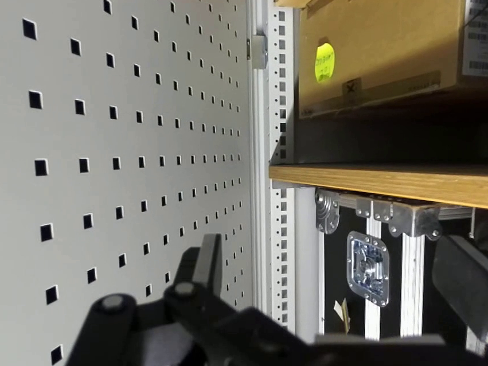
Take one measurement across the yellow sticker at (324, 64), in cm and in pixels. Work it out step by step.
Actual size ≈ 5.9 cm
Edges: (324, 43), (324, 80)
Size in the image = 80 - 43 = 37 px
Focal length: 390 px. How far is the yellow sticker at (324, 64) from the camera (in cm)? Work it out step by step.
Depth = focal length · actual size / size in the image = 390 · 5.9 / 37 = 62.2 cm
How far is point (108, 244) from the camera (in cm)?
28.8
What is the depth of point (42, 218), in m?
0.225
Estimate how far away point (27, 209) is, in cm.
21.4
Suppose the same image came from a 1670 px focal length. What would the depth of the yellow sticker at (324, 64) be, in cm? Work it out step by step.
Depth = focal length · actual size / size in the image = 1670 · 5.9 / 37 = 266.3 cm
